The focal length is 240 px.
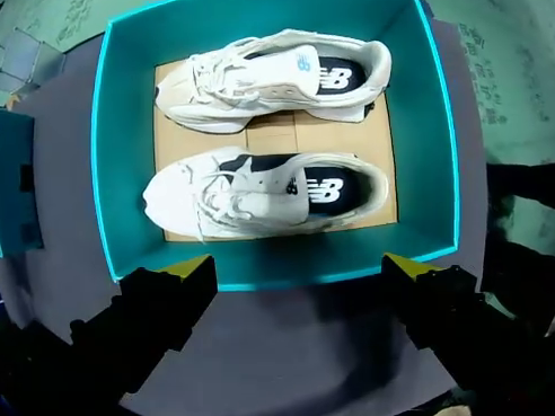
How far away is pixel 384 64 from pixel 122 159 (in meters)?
0.306

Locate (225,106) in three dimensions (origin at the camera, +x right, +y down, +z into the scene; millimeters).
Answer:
(-59, -109, 241)

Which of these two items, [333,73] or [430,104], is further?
[333,73]

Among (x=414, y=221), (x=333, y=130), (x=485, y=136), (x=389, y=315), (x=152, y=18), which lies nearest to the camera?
(x=152, y=18)

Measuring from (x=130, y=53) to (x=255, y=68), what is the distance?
177 mm

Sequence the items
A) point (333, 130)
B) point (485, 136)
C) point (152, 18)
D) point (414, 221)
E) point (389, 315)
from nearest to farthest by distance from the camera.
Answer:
point (152, 18) < point (414, 221) < point (333, 130) < point (389, 315) < point (485, 136)

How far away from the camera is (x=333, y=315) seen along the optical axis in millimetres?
363

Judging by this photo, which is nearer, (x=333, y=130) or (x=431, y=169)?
(x=431, y=169)

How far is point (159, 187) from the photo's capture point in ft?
0.853

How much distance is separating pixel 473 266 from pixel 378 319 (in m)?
0.227

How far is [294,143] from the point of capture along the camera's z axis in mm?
315

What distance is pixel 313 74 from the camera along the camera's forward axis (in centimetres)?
22.0

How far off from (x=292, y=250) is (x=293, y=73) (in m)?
0.195

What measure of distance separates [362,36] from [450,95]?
0.200m

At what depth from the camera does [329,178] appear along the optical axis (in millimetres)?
278

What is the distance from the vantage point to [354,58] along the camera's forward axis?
9.36 inches

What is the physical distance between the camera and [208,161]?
260 mm

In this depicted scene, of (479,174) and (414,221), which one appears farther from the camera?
(479,174)

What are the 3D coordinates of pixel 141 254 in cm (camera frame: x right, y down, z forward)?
(-17.0, 6.3, 26.3)

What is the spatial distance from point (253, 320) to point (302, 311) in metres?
0.082

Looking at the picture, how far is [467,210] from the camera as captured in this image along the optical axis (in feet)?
1.114

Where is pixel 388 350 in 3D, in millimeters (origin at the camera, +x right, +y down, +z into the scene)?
(209, 295, 380)

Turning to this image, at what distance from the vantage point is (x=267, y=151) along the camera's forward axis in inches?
12.52
